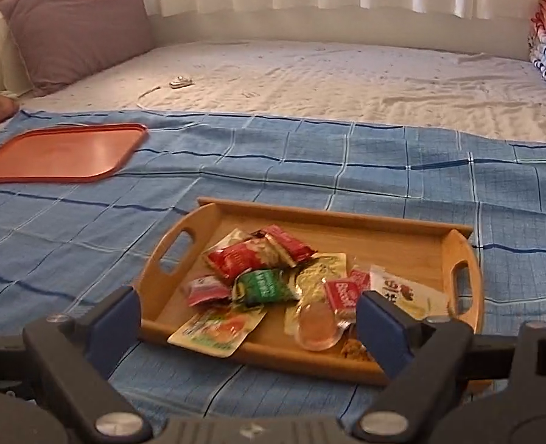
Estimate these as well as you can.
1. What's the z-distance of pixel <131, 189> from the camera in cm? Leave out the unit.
70.9
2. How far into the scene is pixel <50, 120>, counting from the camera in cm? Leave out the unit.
105.8
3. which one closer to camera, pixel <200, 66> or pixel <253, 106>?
pixel <253, 106>
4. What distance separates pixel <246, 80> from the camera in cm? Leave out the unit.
124.0
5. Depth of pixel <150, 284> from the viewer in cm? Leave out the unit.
47.5
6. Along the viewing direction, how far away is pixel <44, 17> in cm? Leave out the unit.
125.1
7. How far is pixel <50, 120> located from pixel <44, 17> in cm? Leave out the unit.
48.1
